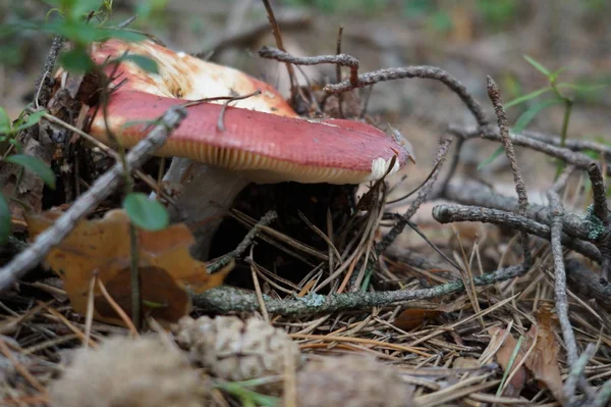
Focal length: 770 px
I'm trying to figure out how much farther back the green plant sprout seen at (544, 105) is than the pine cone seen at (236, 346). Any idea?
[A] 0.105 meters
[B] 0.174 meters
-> A
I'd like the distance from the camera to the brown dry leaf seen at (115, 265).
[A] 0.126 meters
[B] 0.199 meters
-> B
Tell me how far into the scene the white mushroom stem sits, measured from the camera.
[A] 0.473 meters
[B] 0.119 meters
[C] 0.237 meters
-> C
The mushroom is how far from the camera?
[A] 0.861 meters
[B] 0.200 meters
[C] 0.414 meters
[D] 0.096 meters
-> B
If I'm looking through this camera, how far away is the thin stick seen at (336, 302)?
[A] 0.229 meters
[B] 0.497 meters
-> A
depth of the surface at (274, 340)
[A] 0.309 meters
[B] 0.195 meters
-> B
